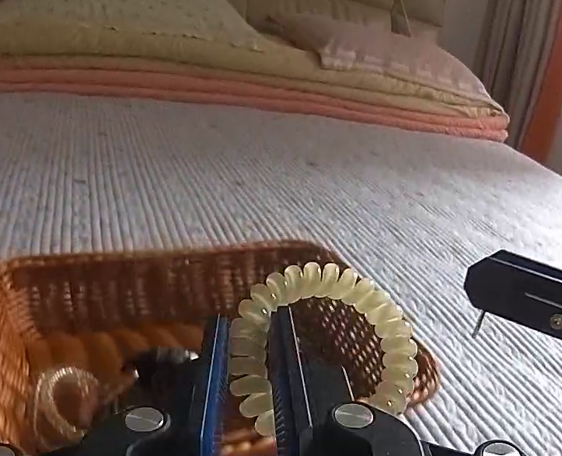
nearer the camera, the surface at <38, 395> or the surface at <12, 192> ... The surface at <38, 395>.
the surface at <144, 109> range from camera ... 964 millimetres.
camera depth of the surface at <183, 91> ... 1084 millimetres.
deeper object, the surface at <126, 57> vs the surface at <155, 299> ... The surface at <126, 57>.
